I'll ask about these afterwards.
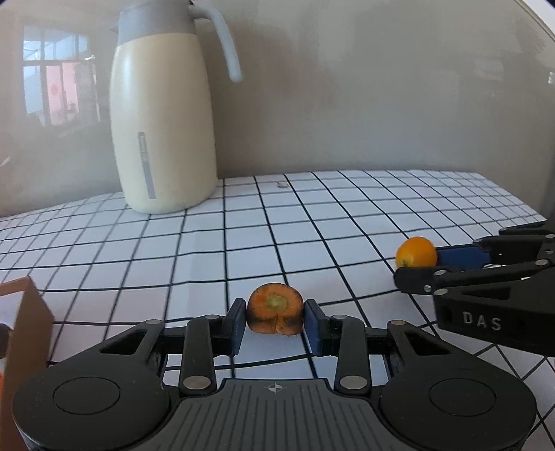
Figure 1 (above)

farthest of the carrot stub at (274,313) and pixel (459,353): The carrot stub at (274,313).
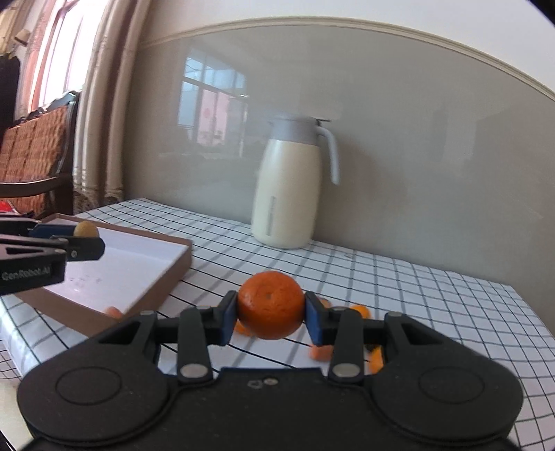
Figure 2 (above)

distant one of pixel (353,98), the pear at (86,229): Pixel (353,98).
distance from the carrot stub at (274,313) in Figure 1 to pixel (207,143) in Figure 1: 9.7 inches.
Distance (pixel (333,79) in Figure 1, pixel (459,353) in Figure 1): 16.7 inches.
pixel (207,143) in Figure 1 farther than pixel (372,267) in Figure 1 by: 3.6 inches.
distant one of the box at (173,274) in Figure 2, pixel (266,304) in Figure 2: The box at (173,274) in Figure 2.
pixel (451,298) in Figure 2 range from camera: 16.0 inches.
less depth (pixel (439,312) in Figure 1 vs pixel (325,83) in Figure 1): Pixel (439,312) in Figure 1.
